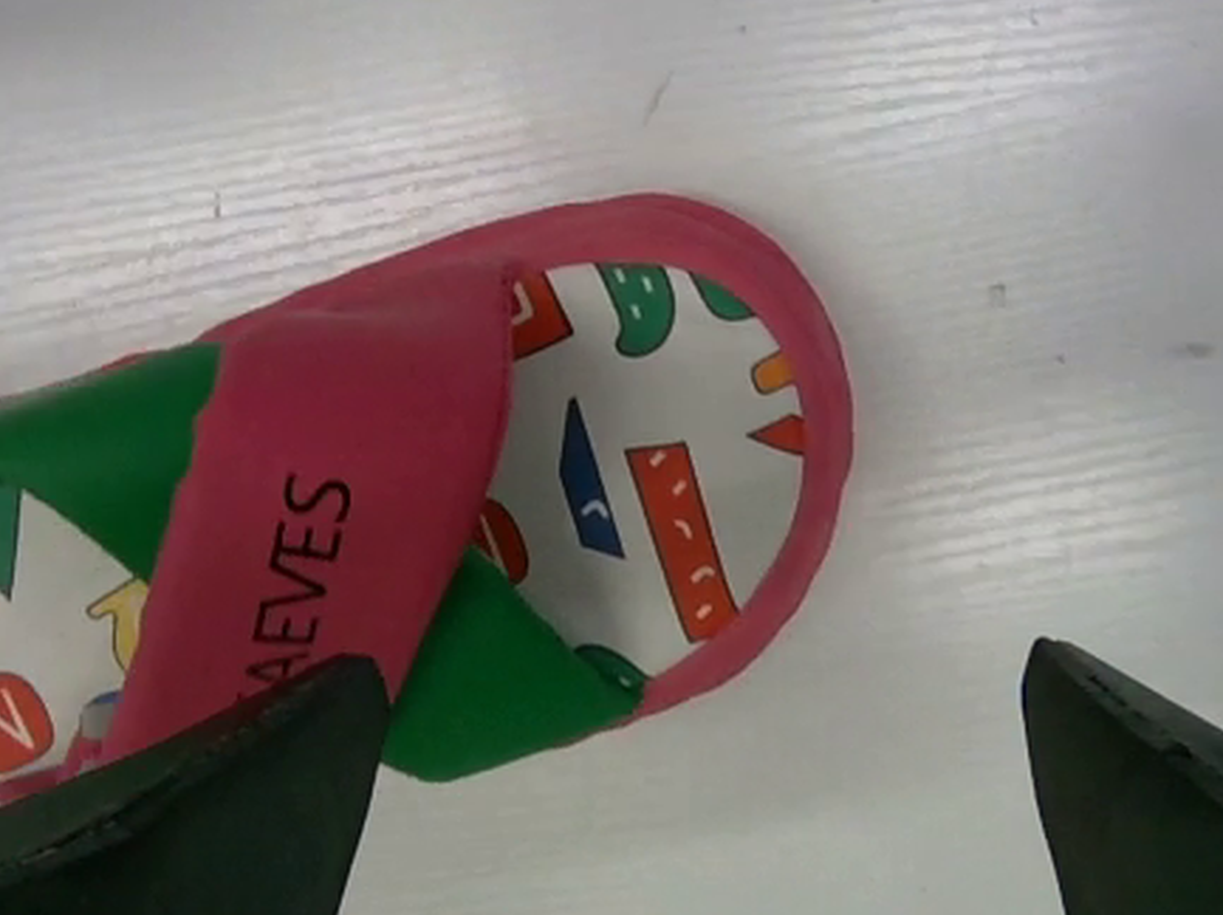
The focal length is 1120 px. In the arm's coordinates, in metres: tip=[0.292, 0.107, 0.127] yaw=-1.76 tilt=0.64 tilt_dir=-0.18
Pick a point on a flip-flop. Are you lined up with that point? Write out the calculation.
Flip-flop: at (594, 393)
Where the gripper would land, going straight down: (716, 546)
Gap right in the image ≈ -0.022 m
Gap up in the image ≈ 0.030 m
Image right, in the arm's axes = (cos(yaw), sin(yaw)) = (cos(-1.76), sin(-1.76)) = (-0.188, -0.982)
Image up, in the arm's axes = (-sin(yaw), cos(yaw)) = (0.982, -0.188)
Move = gap right × image right + gap up × image up = -0.022 × (-0.188, -0.982) + 0.030 × (0.982, -0.188) = (0.034, 0.016) m
Target = tip + move = (0.292, 0.107) + (0.034, 0.016) = (0.326, 0.123) m
Length of the move = √(0.034² + 0.016²) = 0.038 m
Lined up (within 0.02 m)? 0.038 ≥ 0.02, so no
